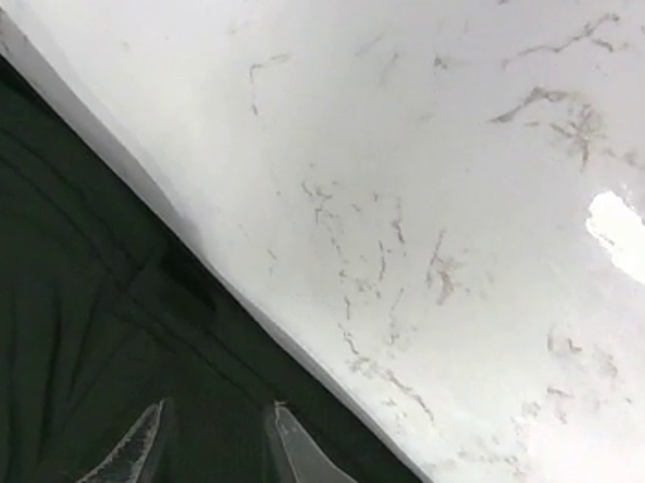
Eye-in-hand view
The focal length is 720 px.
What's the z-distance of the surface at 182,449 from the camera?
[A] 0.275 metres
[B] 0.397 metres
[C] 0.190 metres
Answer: C
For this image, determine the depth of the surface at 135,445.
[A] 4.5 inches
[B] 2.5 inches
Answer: A
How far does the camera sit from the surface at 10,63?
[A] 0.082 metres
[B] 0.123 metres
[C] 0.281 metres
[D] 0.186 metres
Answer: D
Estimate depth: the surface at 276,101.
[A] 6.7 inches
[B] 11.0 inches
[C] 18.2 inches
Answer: A
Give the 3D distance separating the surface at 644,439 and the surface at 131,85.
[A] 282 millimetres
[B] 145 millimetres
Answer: B
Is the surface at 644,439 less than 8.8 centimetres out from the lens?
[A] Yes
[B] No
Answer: B
